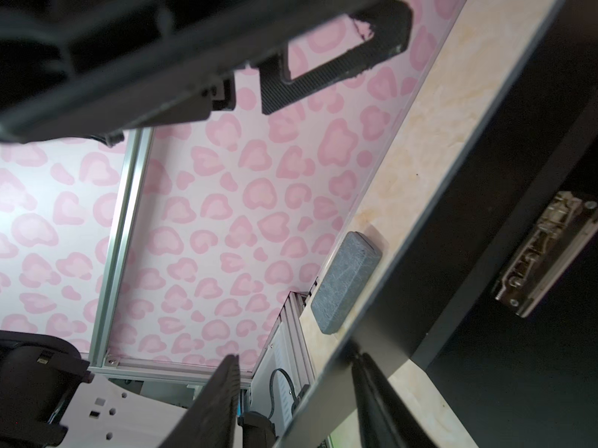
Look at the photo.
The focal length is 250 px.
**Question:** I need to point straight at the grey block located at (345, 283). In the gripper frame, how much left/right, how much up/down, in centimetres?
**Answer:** right: 8.3 cm; down: 16.5 cm

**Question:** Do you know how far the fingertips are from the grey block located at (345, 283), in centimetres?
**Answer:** 30.9 cm

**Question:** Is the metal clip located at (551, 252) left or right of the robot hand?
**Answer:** right

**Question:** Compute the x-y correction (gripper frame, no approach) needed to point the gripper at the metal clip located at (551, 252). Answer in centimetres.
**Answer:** right: 20.8 cm; down: 2.2 cm

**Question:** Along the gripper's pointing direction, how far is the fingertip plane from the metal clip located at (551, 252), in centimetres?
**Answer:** 10.6 cm

